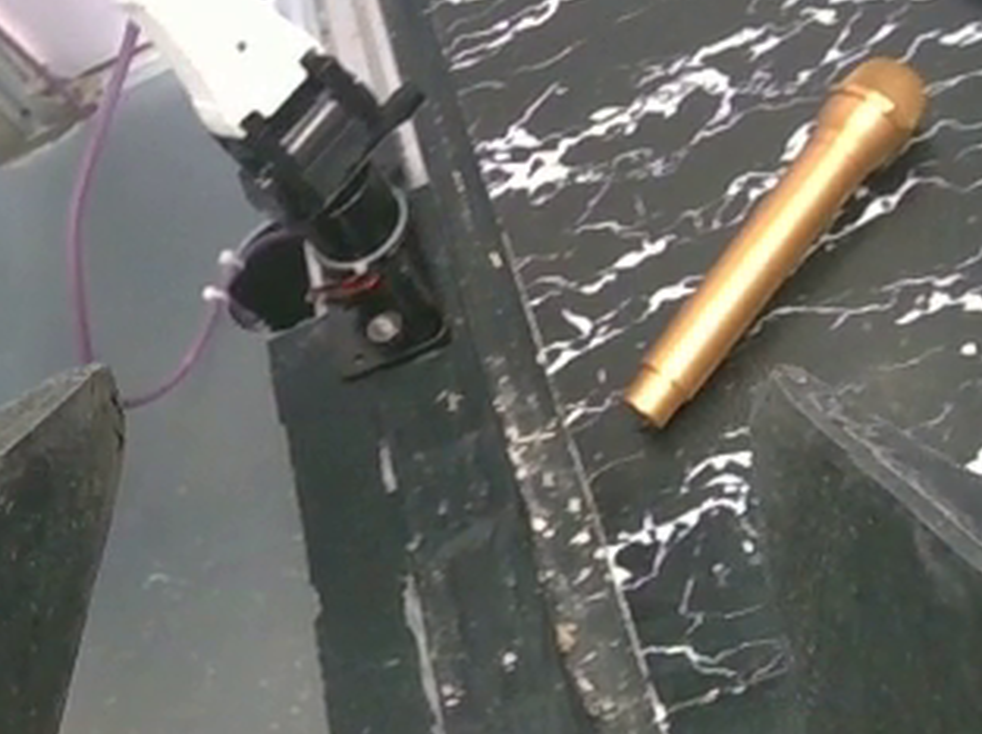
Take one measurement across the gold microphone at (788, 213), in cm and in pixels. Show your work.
Actual span ≈ 23.1 cm
Edges: (629, 402), (911, 69)
Span in pixels = √((911 − 629)² + (402 − 69)²) = 436 px
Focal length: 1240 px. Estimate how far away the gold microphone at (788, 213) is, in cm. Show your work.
Distance from the camera = focal length × actual span / span in pixels = 1240 × 23.1 / 436 = 65.7 cm
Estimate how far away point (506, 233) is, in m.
0.74
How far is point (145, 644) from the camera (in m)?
0.66
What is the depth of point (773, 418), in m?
0.14
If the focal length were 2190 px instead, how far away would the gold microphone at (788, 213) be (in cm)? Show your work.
Distance from the camera = focal length × actual span / span in pixels = 2190 × 23.1 / 436 = 116.0 cm
